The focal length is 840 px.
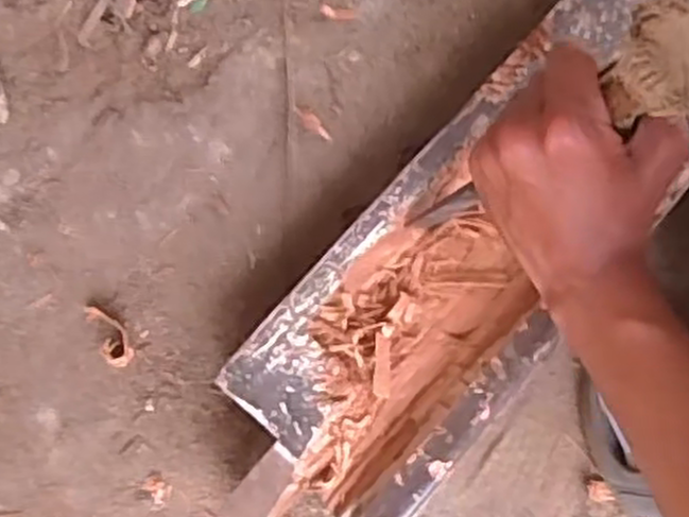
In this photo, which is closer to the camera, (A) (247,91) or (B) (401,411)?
(B) (401,411)

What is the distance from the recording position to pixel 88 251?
568 mm

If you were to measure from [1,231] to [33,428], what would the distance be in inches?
5.36

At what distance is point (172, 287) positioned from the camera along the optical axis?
0.56m

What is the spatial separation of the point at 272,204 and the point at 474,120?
0.15 metres

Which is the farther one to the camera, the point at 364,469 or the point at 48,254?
the point at 48,254

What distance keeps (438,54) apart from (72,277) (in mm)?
295

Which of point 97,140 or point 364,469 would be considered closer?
point 364,469

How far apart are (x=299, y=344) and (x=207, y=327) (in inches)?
3.46

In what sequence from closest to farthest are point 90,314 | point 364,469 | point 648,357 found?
point 648,357 → point 364,469 → point 90,314

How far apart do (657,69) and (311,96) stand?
0.956ft

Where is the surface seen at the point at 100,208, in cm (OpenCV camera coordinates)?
(-16.5, -3.4, 57.4)

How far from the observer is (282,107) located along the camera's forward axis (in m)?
0.59

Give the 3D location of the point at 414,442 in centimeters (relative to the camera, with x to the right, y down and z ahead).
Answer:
(4.0, 10.3, 47.8)

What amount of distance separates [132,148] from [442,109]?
8.59 inches

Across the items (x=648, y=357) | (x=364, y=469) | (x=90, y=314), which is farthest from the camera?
(x=90, y=314)

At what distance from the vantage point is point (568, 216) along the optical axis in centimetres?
39.5

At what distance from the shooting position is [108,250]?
56.7 centimetres

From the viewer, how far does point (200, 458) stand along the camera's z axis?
52.5cm

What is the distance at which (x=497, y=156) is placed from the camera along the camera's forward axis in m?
0.39

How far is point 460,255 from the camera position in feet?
1.70

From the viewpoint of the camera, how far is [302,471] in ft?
1.53

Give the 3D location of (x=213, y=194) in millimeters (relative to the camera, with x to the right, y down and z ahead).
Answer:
(-88, -43, 572)
